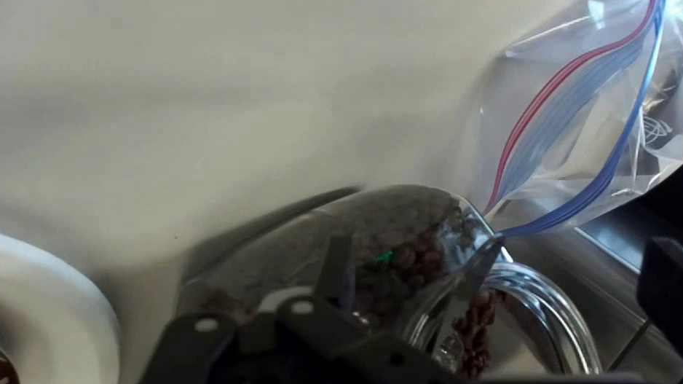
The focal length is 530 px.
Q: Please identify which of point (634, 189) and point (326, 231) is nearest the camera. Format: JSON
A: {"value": "point (326, 231)"}
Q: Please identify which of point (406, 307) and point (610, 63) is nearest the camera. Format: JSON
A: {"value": "point (406, 307)"}
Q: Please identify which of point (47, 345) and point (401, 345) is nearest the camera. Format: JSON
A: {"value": "point (401, 345)"}
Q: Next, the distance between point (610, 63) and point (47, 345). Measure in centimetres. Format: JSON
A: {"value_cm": 33.1}
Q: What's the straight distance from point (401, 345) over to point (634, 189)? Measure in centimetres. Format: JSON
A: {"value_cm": 33.2}
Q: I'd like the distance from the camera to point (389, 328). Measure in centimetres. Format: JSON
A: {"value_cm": 20.0}
